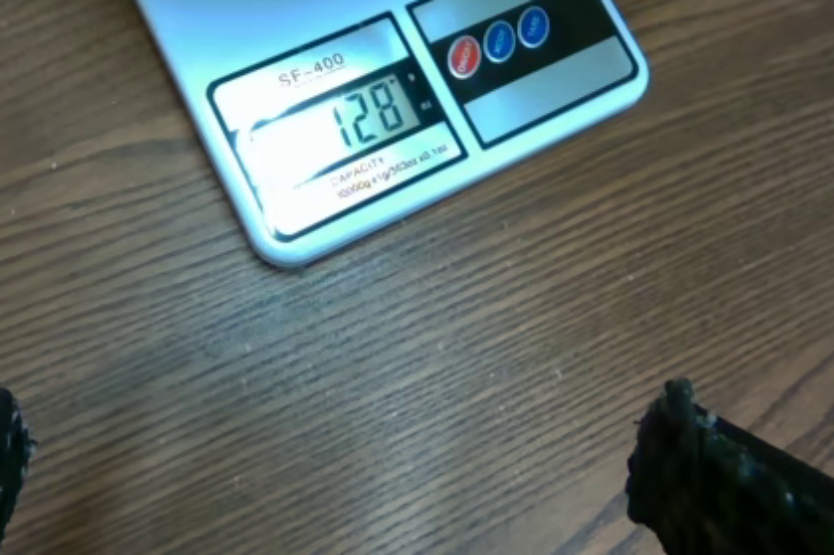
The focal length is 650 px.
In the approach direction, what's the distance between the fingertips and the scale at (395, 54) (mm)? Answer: 142 millimeters
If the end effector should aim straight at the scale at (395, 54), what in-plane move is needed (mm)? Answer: 18 millimeters to the right, then 21 millimeters up
